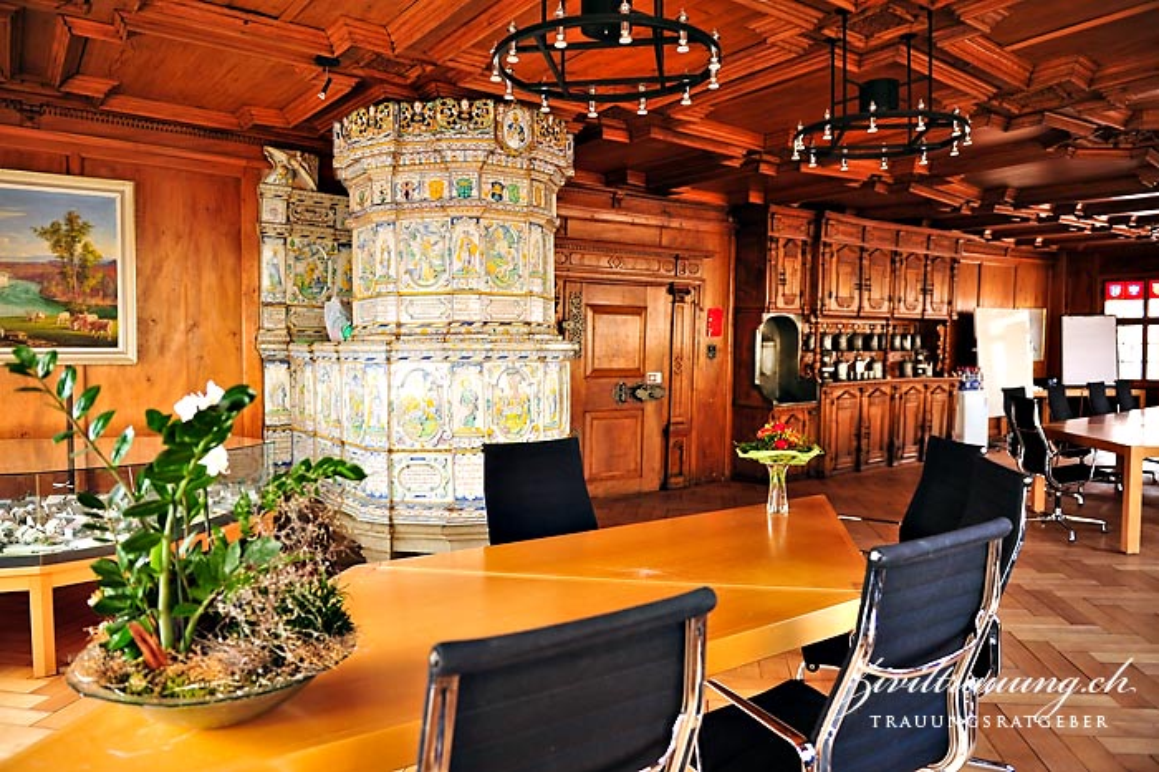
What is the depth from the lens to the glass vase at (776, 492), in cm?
313.9
